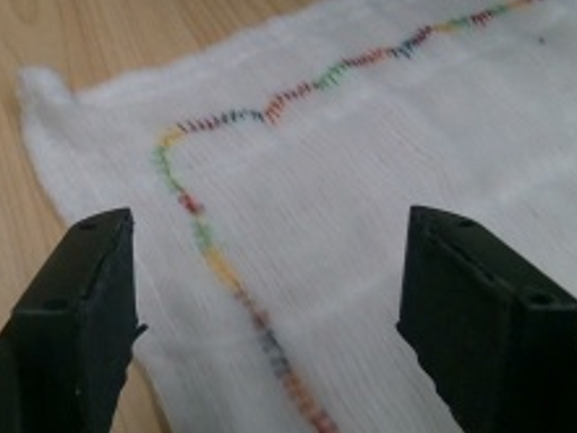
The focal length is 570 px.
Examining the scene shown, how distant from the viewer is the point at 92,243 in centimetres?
8.4

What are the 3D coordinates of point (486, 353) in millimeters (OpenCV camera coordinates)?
(26, 18, 79)

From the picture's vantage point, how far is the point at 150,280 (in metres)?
0.139

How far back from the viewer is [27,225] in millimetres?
139

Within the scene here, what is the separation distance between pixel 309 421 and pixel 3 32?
146mm

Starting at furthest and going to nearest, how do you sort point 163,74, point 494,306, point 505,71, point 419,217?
point 505,71 > point 163,74 > point 419,217 > point 494,306

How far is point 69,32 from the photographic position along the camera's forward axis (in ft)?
0.571

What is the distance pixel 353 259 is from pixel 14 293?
0.283 feet

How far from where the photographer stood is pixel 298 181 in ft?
0.531

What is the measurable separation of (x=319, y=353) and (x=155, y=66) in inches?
3.94

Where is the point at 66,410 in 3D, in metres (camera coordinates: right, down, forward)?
(-0.028, 0.024, 0.068)

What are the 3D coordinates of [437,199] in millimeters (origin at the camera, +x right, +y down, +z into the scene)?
(42, -5, 168)

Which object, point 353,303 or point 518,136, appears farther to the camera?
point 518,136

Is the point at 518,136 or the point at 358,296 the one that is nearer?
the point at 358,296

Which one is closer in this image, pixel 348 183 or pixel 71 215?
pixel 71 215

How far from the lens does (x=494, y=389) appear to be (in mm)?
77

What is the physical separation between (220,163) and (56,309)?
0.097 metres

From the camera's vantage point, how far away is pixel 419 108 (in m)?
0.185

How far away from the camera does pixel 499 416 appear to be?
0.077 meters

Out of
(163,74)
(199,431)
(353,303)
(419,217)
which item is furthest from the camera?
(163,74)

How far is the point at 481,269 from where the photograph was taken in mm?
81

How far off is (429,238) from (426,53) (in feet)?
0.401

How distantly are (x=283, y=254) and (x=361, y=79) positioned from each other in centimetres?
7.0
